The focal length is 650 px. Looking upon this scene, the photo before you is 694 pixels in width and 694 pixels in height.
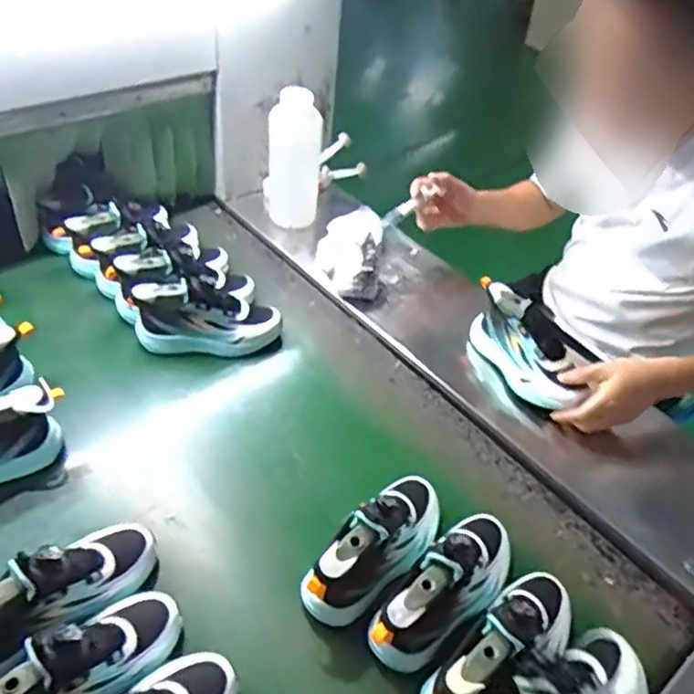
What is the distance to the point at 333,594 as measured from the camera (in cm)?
72.7

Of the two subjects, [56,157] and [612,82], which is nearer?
[612,82]

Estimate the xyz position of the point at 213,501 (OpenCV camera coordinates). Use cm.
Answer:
(-17.4, 20.2, 85.4)

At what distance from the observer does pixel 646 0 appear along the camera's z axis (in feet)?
2.582

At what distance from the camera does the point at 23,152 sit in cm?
109.7

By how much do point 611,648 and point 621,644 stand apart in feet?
0.041

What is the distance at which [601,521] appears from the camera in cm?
88.3

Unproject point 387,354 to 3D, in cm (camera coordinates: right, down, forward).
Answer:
(6.7, 1.3, 107.7)

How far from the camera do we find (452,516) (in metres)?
0.873

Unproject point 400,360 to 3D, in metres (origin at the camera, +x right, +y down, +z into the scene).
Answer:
(0.087, 0.022, 1.072)

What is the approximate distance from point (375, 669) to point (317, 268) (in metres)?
0.687

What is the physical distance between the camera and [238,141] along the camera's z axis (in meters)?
1.275

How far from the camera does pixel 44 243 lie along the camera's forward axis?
47.76 inches

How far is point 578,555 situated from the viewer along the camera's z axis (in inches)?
33.42

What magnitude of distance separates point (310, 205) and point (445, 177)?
1.099 feet

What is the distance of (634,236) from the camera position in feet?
3.519

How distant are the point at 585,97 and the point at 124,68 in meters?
0.700

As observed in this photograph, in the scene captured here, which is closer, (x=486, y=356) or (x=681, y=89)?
(x=681, y=89)

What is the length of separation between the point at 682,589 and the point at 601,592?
0.095 m

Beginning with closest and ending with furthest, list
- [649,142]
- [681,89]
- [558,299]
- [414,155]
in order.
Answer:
[681,89] < [649,142] < [558,299] < [414,155]

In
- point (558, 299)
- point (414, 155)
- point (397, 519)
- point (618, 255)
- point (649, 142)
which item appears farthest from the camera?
point (414, 155)

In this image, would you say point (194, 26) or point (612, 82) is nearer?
point (612, 82)

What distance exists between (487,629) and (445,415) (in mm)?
377
